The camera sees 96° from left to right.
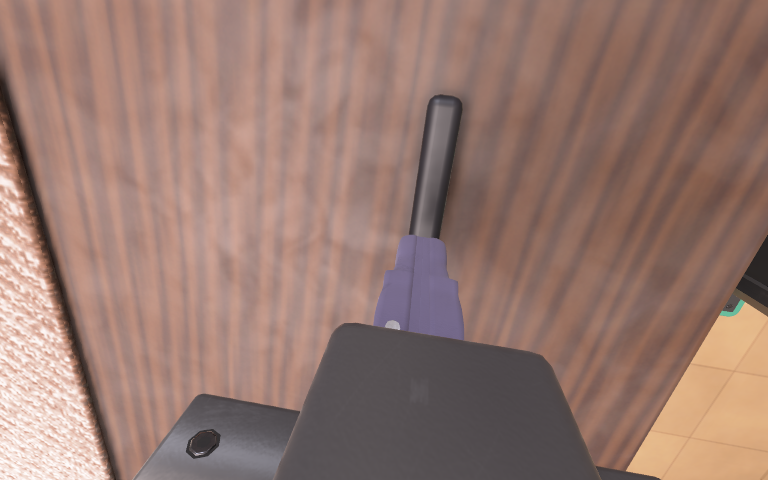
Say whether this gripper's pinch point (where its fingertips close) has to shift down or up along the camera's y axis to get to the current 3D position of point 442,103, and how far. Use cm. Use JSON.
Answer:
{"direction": "up", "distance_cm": 7.2}

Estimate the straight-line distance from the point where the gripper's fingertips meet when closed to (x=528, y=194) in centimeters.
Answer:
7.3

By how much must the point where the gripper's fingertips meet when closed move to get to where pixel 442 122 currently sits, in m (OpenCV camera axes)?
(0.011, -0.064, 0.003)

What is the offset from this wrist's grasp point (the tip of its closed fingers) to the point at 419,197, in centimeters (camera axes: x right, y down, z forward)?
(0.1, -2.9, 1.9)

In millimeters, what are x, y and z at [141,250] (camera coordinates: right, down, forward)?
(-166, 7, 235)

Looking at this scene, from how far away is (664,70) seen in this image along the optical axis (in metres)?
0.16

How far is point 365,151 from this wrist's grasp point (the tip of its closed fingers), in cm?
6.7

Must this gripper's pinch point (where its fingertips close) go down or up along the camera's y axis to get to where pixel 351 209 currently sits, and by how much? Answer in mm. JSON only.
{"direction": "up", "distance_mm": 24}

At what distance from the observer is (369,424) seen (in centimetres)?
3.5

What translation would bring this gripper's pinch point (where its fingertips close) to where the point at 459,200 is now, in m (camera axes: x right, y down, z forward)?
(0.025, -0.028, 0.029)

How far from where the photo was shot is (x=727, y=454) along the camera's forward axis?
119.1 centimetres

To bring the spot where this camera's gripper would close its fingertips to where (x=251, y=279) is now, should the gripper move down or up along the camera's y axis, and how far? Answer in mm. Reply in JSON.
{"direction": "down", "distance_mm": 21}

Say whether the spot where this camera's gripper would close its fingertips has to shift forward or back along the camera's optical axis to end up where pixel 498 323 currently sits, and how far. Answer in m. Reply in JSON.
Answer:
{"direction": "forward", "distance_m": 0.056}

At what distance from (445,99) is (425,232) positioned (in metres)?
0.07

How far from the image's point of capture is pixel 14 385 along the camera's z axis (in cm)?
29.3

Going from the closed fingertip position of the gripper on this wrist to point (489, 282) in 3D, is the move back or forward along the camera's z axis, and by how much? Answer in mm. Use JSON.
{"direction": "forward", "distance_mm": 46}

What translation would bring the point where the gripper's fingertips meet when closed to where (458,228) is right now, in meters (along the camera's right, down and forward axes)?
(0.026, -0.013, 0.035)

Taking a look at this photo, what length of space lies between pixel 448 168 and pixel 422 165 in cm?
1.4

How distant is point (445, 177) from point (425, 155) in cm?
1.6

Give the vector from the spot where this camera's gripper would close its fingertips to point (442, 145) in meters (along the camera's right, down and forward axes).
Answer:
(0.012, -0.054, 0.007)
